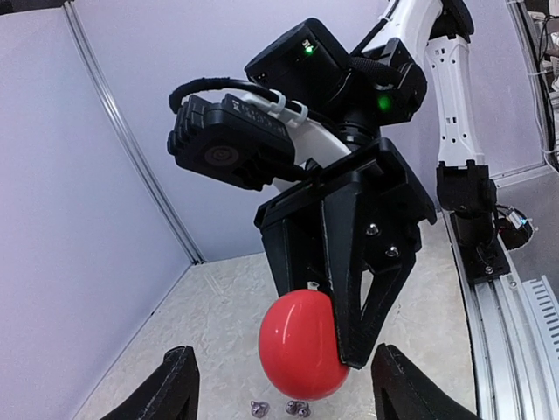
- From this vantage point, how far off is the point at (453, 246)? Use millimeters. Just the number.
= 476
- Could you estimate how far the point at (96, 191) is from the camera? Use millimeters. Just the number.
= 709
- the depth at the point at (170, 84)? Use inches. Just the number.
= 28.2
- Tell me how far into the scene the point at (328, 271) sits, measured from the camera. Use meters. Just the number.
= 0.134
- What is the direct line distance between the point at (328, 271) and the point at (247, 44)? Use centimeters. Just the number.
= 62.9
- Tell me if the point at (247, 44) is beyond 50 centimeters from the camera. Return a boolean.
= true
